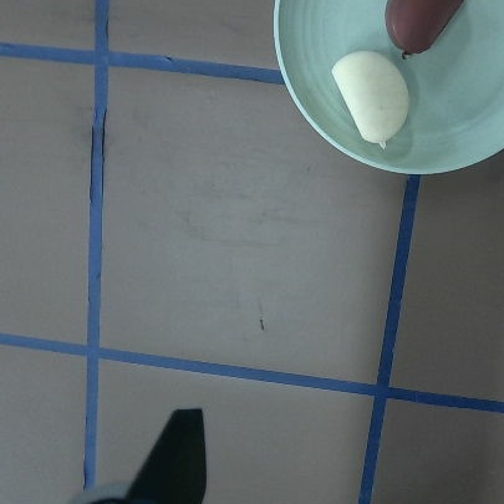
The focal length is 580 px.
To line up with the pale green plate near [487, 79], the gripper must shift right.
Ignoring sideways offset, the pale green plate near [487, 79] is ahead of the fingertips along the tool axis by 26.0 centimeters.
